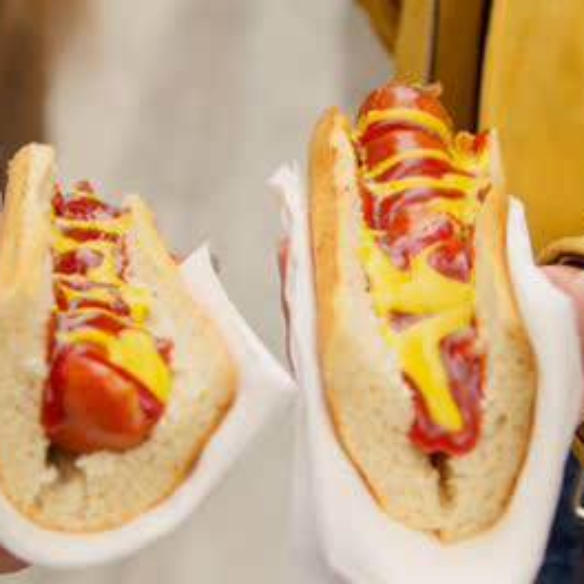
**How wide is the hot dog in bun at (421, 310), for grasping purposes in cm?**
5.8 centimeters.

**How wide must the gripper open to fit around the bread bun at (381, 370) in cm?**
6.0 centimeters.

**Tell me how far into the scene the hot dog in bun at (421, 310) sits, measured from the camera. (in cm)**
33.0 centimeters.

